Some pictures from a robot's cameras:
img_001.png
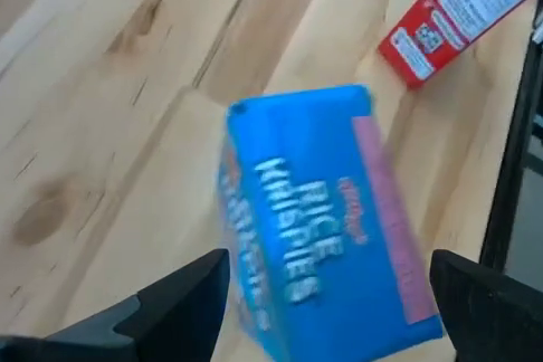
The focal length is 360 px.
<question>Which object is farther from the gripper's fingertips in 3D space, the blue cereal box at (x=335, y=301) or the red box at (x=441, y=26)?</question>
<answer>the red box</answer>
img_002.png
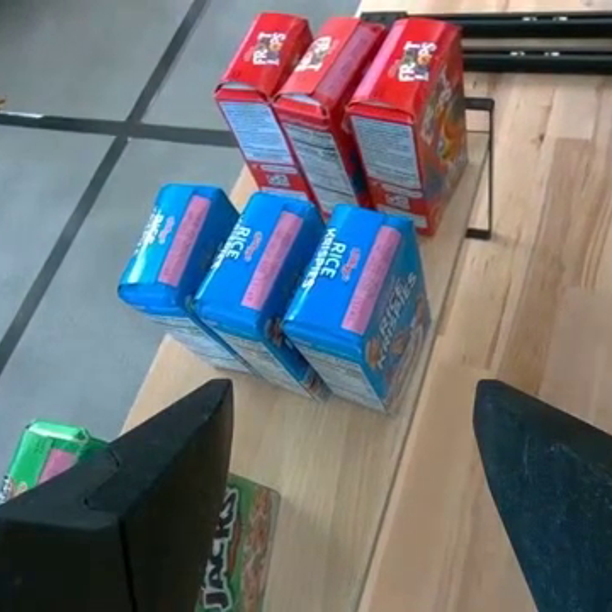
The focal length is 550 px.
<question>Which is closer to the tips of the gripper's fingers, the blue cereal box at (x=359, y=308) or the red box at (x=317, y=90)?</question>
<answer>the blue cereal box</answer>
